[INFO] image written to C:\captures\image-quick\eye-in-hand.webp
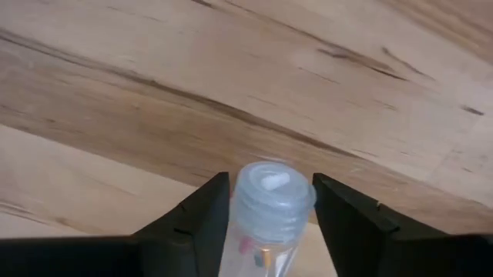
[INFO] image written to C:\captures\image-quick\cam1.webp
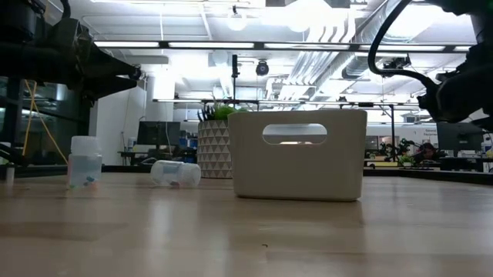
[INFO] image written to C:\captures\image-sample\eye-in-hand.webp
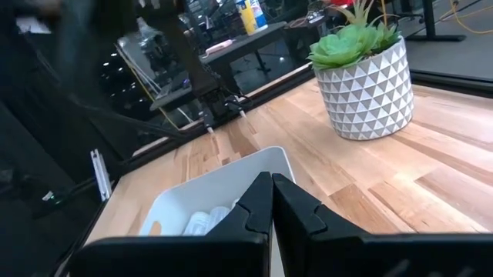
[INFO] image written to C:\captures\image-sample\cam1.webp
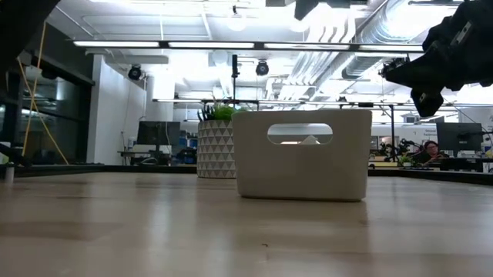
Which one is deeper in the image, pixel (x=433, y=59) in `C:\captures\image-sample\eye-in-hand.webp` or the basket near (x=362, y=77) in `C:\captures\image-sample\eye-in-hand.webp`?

Pixel (x=433, y=59) in `C:\captures\image-sample\eye-in-hand.webp`

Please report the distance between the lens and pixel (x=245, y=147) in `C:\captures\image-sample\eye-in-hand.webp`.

23 inches

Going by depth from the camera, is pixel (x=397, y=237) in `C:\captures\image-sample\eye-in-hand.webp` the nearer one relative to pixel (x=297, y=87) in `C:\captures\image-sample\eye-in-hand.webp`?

Yes

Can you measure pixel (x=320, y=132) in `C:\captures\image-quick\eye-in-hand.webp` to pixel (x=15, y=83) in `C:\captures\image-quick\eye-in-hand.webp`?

5 inches

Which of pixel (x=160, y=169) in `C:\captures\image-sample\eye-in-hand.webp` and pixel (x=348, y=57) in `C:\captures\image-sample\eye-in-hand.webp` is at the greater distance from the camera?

Pixel (x=160, y=169) in `C:\captures\image-sample\eye-in-hand.webp`

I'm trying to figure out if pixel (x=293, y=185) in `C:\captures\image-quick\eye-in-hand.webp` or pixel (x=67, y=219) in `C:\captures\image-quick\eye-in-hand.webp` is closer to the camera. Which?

Pixel (x=293, y=185) in `C:\captures\image-quick\eye-in-hand.webp`

